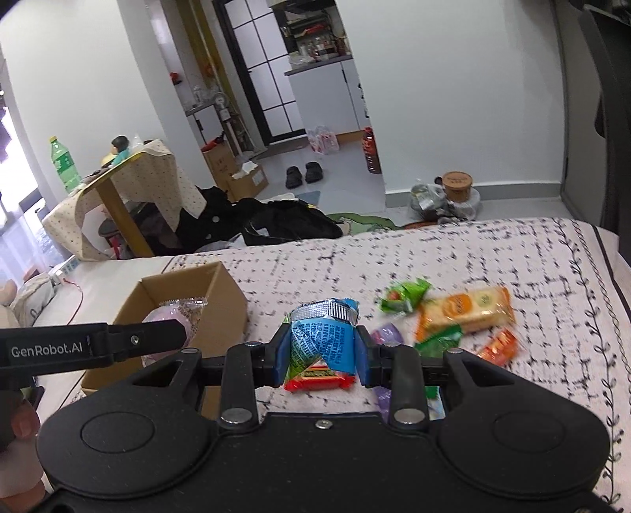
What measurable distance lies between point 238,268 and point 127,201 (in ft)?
3.87

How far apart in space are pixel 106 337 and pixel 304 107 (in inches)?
104.77

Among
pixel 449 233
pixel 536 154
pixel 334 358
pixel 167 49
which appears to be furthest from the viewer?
pixel 167 49

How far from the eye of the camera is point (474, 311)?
259 millimetres

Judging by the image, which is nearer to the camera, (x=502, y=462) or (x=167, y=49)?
(x=502, y=462)

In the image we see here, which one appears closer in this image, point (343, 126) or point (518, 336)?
point (518, 336)

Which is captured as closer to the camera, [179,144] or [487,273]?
[487,273]

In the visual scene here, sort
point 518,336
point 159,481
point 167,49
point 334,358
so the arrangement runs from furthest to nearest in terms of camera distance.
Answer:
1. point 167,49
2. point 518,336
3. point 334,358
4. point 159,481

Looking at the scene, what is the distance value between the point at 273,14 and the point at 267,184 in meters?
1.91

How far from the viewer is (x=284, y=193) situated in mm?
1943

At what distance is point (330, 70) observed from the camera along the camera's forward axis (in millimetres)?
2088

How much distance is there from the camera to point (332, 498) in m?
0.04

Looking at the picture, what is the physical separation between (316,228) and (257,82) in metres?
2.48

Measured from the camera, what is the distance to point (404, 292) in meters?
0.31

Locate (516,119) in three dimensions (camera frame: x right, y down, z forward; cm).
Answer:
(84.1, -61.3, 97.7)

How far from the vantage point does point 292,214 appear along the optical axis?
1.23 m

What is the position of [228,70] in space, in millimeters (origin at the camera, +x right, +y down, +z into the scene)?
(-1058, -2102, 2651)

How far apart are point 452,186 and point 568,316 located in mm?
1010

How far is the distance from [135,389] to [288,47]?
318.9cm

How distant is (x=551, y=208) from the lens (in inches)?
42.00

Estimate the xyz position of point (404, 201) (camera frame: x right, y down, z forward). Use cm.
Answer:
(39.3, -28.7, 139.1)

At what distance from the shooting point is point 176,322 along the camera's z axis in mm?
144

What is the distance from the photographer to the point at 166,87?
55.31 inches
